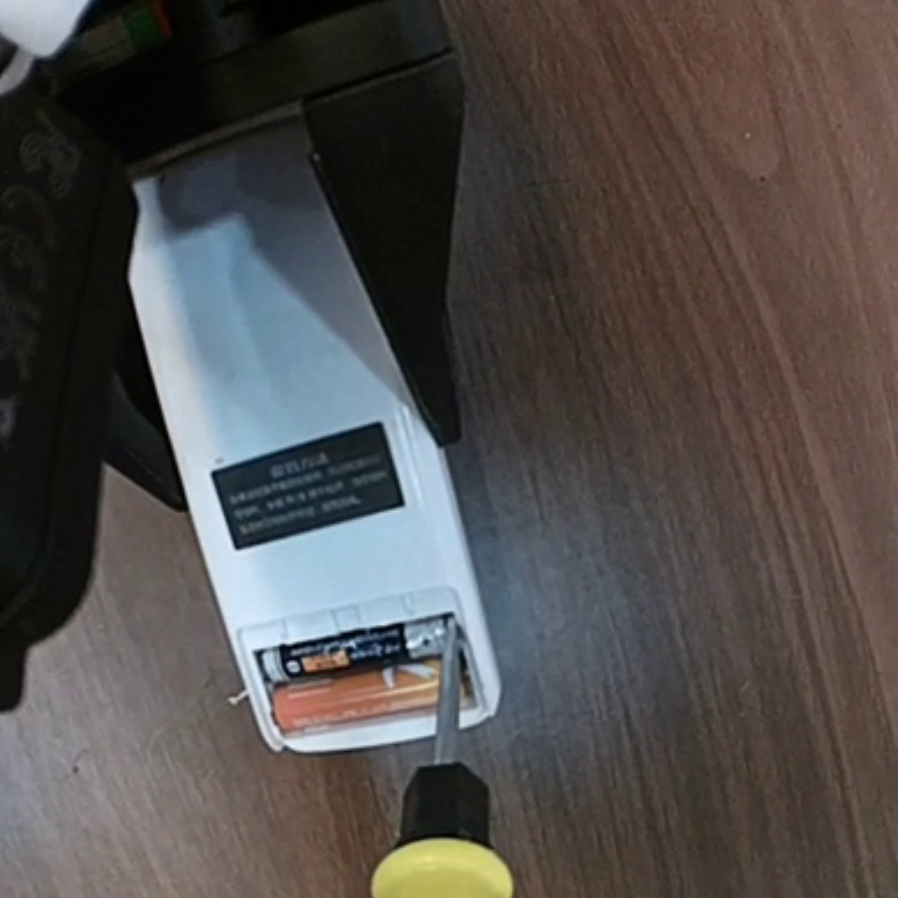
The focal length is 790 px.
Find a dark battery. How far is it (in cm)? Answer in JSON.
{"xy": [377, 647], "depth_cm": 15.9}
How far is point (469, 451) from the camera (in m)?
0.191
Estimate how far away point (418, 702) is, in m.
0.162
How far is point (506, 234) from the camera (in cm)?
19.2
